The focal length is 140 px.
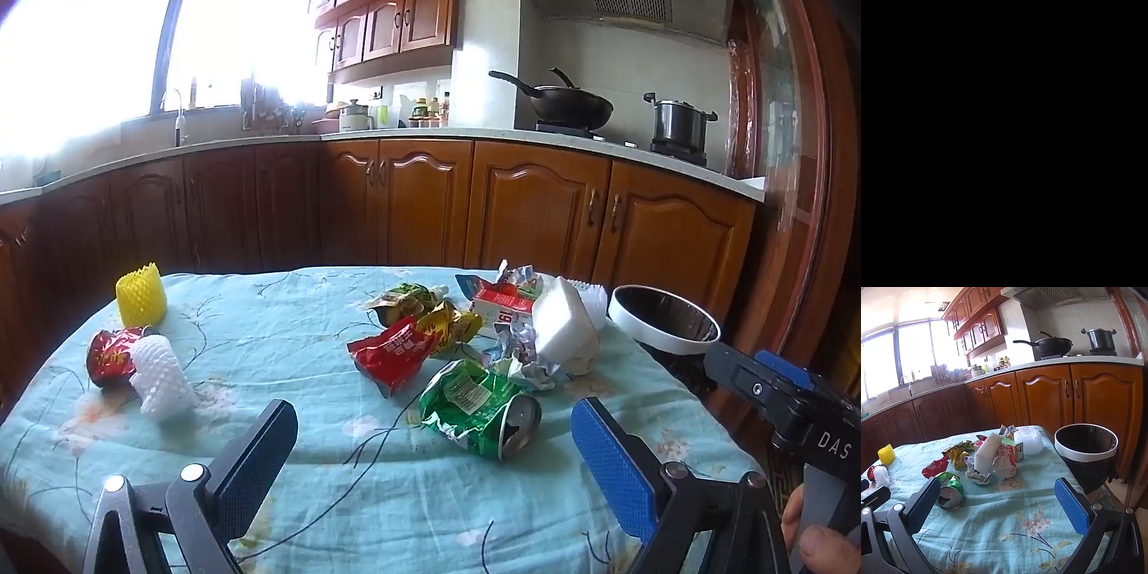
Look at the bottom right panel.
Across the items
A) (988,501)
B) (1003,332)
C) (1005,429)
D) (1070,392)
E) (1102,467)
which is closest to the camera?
(988,501)

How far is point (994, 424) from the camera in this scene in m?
1.486

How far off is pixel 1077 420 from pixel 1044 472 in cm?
64.8

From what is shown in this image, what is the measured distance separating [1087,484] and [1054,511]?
0.175 m

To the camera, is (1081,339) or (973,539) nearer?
(973,539)

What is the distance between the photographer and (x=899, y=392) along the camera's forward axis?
1474 millimetres

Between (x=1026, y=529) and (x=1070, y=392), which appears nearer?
(x=1026, y=529)

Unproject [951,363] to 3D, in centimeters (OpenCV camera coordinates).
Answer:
(-87.4, -115.1, 198.9)

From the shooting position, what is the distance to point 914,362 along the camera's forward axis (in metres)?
1.627

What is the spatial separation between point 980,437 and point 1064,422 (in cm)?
66.2

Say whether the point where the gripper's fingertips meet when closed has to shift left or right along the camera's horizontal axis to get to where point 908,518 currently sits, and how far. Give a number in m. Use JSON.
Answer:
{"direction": "left", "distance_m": 0.047}

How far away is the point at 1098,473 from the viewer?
0.268 meters

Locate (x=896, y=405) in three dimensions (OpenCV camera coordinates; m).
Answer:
(-1.203, -0.302, 1.156)

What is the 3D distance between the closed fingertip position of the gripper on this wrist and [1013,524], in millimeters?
114

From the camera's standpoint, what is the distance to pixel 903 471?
0.371 meters

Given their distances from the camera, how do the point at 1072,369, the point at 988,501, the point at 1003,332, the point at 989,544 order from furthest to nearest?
the point at 1003,332
the point at 1072,369
the point at 988,501
the point at 989,544

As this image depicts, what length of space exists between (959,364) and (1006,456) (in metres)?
2.359

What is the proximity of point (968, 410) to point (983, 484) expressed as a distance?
1.595 metres

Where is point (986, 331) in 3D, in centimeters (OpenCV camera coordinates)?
(-20.3, -124.7, 136.3)

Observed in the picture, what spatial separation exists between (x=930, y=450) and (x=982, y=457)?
1.265 feet

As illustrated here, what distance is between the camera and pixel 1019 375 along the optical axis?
991 millimetres

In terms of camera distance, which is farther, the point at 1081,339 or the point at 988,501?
the point at 1081,339

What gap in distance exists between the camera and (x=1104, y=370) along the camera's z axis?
529 mm

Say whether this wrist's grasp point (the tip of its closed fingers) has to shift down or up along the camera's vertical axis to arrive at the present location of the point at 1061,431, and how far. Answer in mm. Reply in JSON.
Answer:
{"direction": "up", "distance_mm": 43}

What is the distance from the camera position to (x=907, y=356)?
4.981ft

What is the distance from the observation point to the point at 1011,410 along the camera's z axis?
3.964 ft

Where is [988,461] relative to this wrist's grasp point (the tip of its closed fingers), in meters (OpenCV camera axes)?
(-0.024, 0.013, 0.119)
